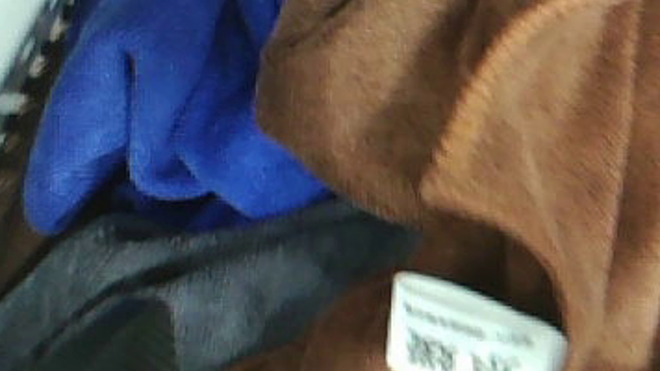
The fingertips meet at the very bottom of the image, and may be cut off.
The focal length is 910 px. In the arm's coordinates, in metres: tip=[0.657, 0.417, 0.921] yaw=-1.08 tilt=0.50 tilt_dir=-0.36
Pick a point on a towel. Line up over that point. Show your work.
Towel: at (583, 89)
Where the gripper would land: (271, 237)
Offset right in the image ≈ 0.059 m
Offset up in the image ≈ 0.036 m
Image right, in the arm's axes = (cos(yaw), sin(yaw)) = (cos(-1.08), sin(-1.08)) = (0.471, -0.882)
Image up, in the arm's axes = (-sin(yaw), cos(yaw)) = (0.882, 0.471)
Move = offset right * image right + offset up * image up = 0.059 * (0.471, -0.882) + 0.036 * (0.882, 0.471) = (0.060, -0.035) m
New position = tip + move = (0.657, 0.417) + (0.060, -0.035) = (0.717, 0.382) m
Length of the move = sqrt(0.060^2 + (-0.035)^2) = 0.069 m
Already lined up (within 0.02 m)? 0.069 >= 0.02, so no
